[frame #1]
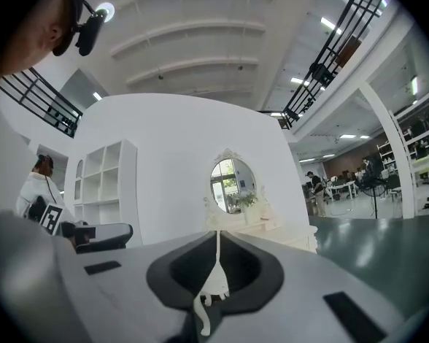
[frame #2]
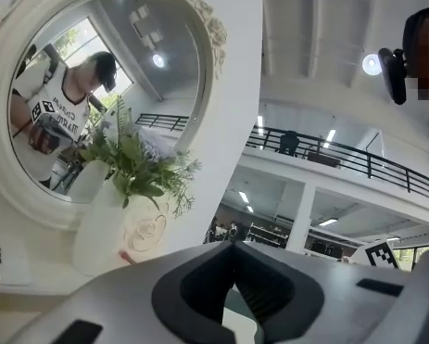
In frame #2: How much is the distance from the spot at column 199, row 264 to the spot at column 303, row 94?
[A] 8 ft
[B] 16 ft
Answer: B
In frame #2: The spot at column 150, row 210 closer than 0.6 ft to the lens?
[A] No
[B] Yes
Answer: A
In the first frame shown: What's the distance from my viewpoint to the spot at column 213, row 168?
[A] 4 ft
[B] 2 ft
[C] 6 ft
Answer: A
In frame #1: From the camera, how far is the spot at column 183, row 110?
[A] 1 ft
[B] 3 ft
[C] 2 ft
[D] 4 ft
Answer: D
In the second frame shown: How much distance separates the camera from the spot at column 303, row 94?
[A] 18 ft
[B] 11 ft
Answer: B
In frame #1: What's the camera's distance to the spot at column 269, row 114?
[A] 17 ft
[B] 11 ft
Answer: B
